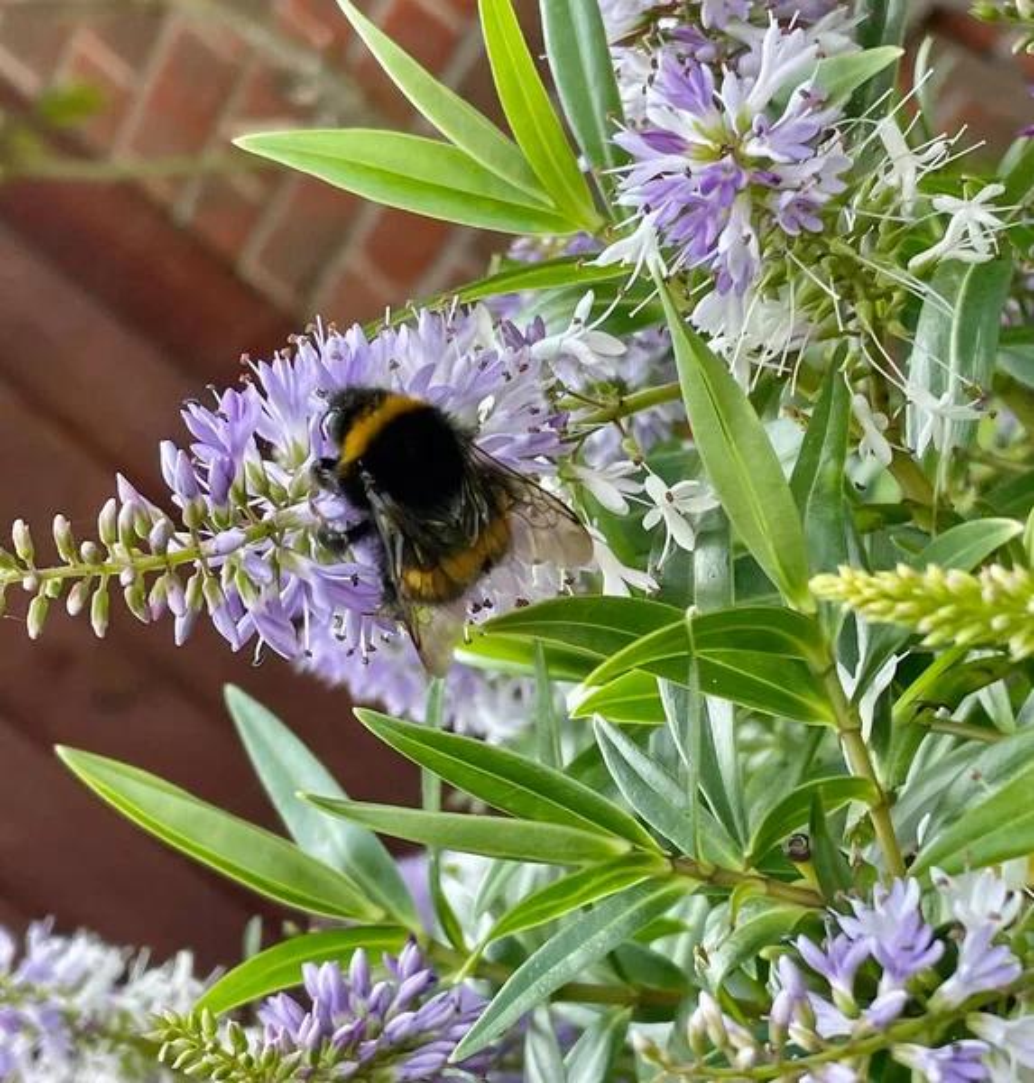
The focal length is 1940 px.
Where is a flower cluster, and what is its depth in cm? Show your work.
Pixel: (726, 156)
Edge pixels: (697, 322), (758, 8)
Size in pixels = √((758 − 697)² + (322 − 8)²) = 320 px
True size ≈ 2.4 cm
Distance from the camera = focal length × true size ÷ size in pixels = 1940 × 2.4 ÷ 320 = 14.6 cm
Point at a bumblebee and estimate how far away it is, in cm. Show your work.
Pixel: (433, 513)
Edge pixels: (329, 401), (488, 571)
Size in pixels = √((488 − 329)² + (571 − 401)²) = 233 px
True size ≈ 1.9 cm
Distance from the camera = focal length × true size ÷ size in pixels = 1940 × 1.9 ÷ 233 = 15.8 cm
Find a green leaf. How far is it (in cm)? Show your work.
Pixel: (408, 175)
Edge pixels: (242, 136), (574, 226)
Size in pixels = √((574 − 242)² + (226 − 136)²) = 344 px
True size ≈ 3.0 cm
Distance from the camera = focal length × true size ÷ size in pixels = 1940 × 3.0 ÷ 344 = 16.9 cm
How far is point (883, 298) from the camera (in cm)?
15.7
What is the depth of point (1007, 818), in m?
0.141
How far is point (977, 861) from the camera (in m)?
0.141
